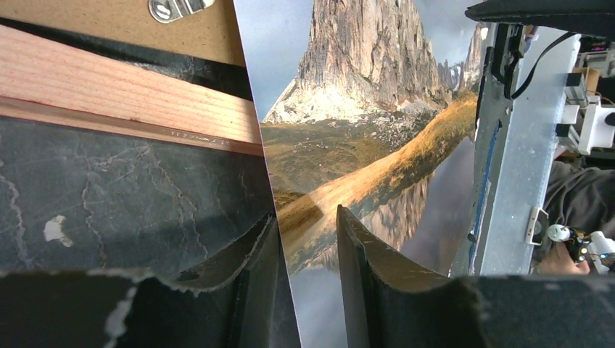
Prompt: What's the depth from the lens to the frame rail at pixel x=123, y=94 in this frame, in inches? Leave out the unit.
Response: 3.5

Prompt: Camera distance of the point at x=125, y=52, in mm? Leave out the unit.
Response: 104

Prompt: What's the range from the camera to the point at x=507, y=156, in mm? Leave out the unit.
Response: 454

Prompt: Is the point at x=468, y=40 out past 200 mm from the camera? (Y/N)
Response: Y

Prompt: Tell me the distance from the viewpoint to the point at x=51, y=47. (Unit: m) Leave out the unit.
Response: 0.076

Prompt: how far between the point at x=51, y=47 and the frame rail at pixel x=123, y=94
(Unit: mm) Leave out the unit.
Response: 18

